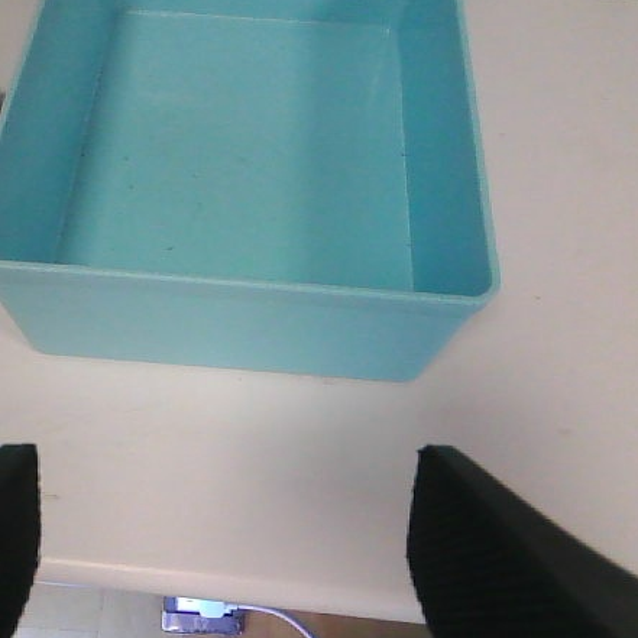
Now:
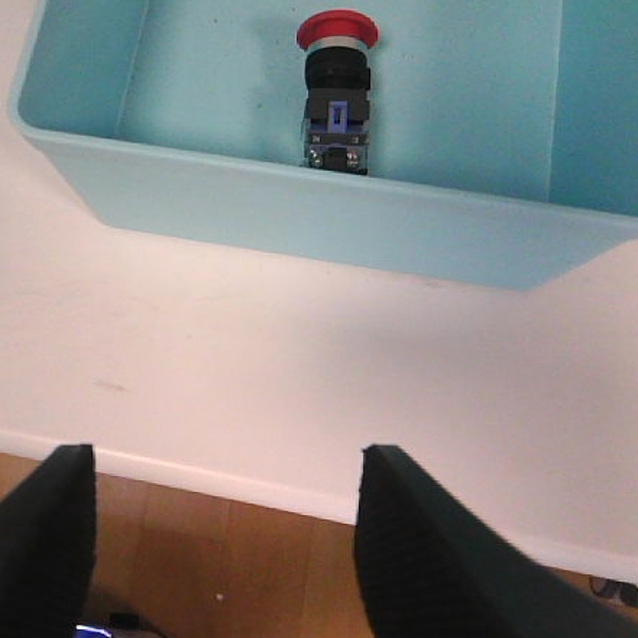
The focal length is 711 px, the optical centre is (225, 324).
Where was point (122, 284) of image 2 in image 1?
[57, 403]
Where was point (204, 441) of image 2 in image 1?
[139, 539]
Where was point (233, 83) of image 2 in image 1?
[148, 232]
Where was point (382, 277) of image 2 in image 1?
[287, 379]
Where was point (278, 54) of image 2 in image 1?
[184, 208]
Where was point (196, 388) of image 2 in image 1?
[128, 490]
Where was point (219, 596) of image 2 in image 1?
out of view
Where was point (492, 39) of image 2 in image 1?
[354, 189]
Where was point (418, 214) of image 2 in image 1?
[301, 311]
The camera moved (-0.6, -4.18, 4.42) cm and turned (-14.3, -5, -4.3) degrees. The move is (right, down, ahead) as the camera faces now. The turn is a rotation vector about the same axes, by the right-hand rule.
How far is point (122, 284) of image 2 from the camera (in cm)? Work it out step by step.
Same point in image 1: (57, 403)
Lens distortion: small
With the camera's turn undone = (57, 403) rotated by (14.3, 5, 4.3) degrees = (122, 214)
Disparity in y = 214 - 284 = -70 px
Pixels from centre = 214 - 324 = -110 px
Depth = (focal length * move down - pixels from centre * move ahead) / disparity = (711 * (-4.18) - (-110) * 4.42) / (-70) = (-2971.98 - (-486.2)) / (-70) = -2485.78 / (-70) = 35.5 cm
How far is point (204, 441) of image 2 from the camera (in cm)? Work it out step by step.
Same point in image 1: (139, 539)
Lens distortion: small
With the camera's turn undone = (139, 539) rotated by (14.3, 5, 4.3) degrees = (195, 350)
Disparity in y = 350 - 441 = -91 px
Pixels from centre = 350 - 324 = 26 px
Depth = (focal length * move down - pixels from centre * move ahead) / disparity = (711 * (-4.18) - 26 * 4.42) / (-91) = (-2971.98 - 114.92) / (-91) = -3086.9 / (-91) = 33.9 cm
